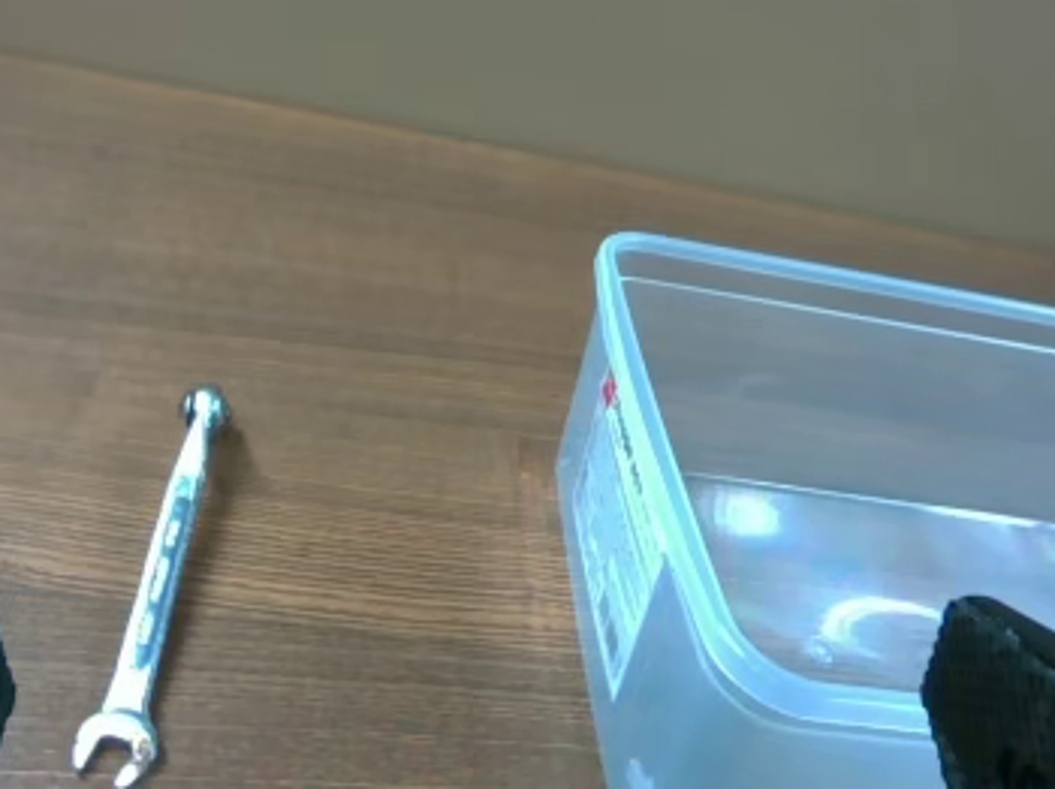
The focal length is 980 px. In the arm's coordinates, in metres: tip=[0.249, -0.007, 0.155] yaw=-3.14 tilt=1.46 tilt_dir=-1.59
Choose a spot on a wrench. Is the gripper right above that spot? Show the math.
Wrench: pixel (122, 721)
Going straight down, the gripper lands: below the picture
Error right in the picture ≈ -0.055 m
Error up in the picture ≈ 0.088 m
Picture right, in the arm's axes = (cos(yaw), sin(yaw)) = (cos(-3.14), sin(-3.14)) = (-1.000, -0.002)
Picture up, in the arm's axes = (-sin(yaw), cos(yaw)) = (0.002, -1.000)
Move = error right * picture right + error up * picture up = -0.055 * (-1.000, -0.002) + 0.088 * (0.002, -1.000) = (0.055, -0.088) m
New position = tip + move = (0.249, -0.007) + (0.055, -0.088) = (0.304, -0.095) m
Length of the move = sqrt(0.055^2 + (-0.088)^2) = 0.104 m
Lined up (within 0.02 m)? 0.104 >= 0.02, so no
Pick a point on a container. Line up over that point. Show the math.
Container: pixel (866, 447)
Going straight down, the gripper lands: below the picture
Error right in the picture ≈ 0.187 m
Error up in the picture ≈ 0.230 m
Picture right, in the arm's axes = (cos(yaw), sin(yaw)) = (cos(-3.14), sin(-3.14)) = (-1.000, -0.002)
Picture up, in the arm's axes = (-sin(yaw), cos(yaw)) = (0.002, -1.000)
Move = error right * picture right + error up * picture up = 0.187 * (-1.000, -0.002) + 0.230 * (0.002, -1.000) = (-0.187, -0.230) m
New position = tip + move = (0.249, -0.007) + (-0.187, -0.230) = (0.062, -0.237) m
Length of the move = sqrt((-0.187)^2 + (-0.230)^2) = 0.296 m
Lined up before the move (within 0.02 m)? 0.296 >= 0.02, so no
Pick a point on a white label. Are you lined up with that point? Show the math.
White label: pixel (610, 495)
Going straight down, the gripper lands: below the picture
Error right in the picture ≈ 0.062 m
Error up in the picture ≈ 0.141 m
Picture right, in the arm's axes = (cos(yaw), sin(yaw)) = (cos(-3.14), sin(-3.14)) = (-1.000, -0.002)
Picture up, in the arm's axes = (-sin(yaw), cos(yaw)) = (0.002, -1.000)
Move = error right * picture right + error up * picture up = 0.062 * (-1.000, -0.002) + 0.141 * (0.002, -1.000) = (-0.062, -0.141) m
New position = tip + move = (0.249, -0.007) + (-0.062, -0.141) = (0.187, -0.148) m
Length of the move = sqrt((-0.062)^2 + (-0.141)^2) = 0.154 m
Lined up (within 0.02 m)? 0.154 >= 0.02, so no
